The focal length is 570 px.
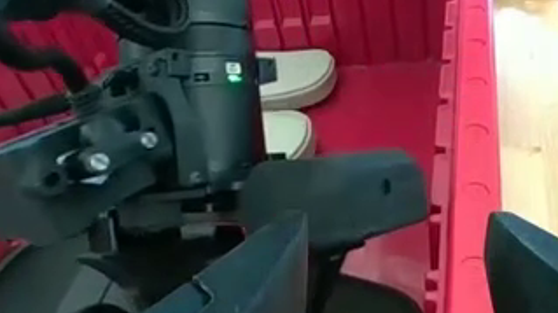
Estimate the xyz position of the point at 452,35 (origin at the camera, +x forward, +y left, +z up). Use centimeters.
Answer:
(28.1, -8.9, 6.2)

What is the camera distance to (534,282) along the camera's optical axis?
76mm

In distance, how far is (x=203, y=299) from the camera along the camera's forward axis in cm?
7.1

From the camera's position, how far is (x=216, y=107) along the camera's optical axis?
0.714 ft

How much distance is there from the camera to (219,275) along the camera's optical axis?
7.9 centimetres

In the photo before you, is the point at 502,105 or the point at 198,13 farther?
the point at 502,105

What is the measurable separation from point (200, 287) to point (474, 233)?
128 millimetres

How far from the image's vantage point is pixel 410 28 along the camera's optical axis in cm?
58.1

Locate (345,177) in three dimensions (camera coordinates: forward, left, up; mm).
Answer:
(187, -22, -7)

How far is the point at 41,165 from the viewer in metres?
0.19

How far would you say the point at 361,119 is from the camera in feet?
1.82

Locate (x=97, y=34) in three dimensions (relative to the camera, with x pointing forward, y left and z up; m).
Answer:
(0.609, 0.188, 0.128)

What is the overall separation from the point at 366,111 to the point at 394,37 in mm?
93

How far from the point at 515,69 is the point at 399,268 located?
29.5 centimetres

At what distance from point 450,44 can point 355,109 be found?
0.960 feet

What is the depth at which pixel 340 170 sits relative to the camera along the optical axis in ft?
0.62

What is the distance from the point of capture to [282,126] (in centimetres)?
52.8

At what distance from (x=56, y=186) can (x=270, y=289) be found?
5.33 inches

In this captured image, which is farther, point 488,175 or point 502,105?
point 502,105

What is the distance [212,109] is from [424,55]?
16.92 inches
